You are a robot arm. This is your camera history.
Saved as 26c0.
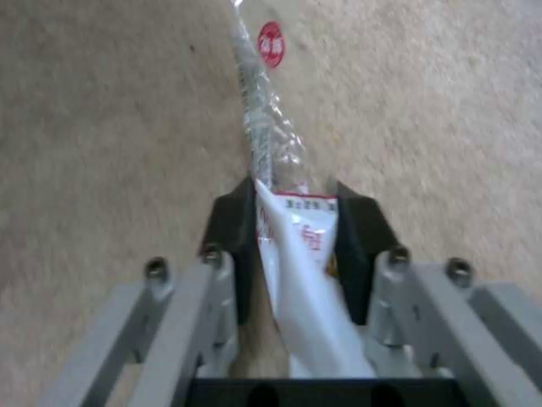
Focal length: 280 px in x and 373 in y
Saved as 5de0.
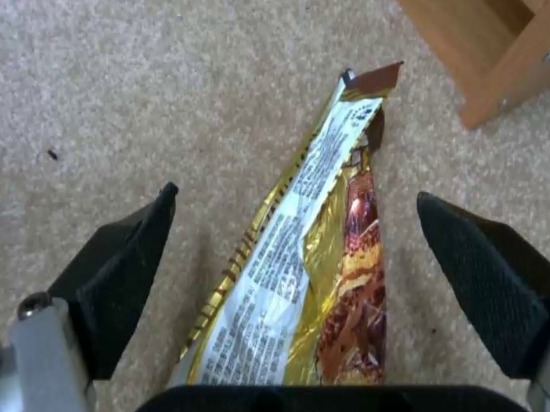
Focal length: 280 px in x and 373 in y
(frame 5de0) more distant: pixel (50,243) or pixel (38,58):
pixel (38,58)
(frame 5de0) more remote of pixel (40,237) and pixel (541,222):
pixel (541,222)
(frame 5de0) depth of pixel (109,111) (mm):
168
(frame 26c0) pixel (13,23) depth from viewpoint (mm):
134
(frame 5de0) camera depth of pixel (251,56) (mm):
192
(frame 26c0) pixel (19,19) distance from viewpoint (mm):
134
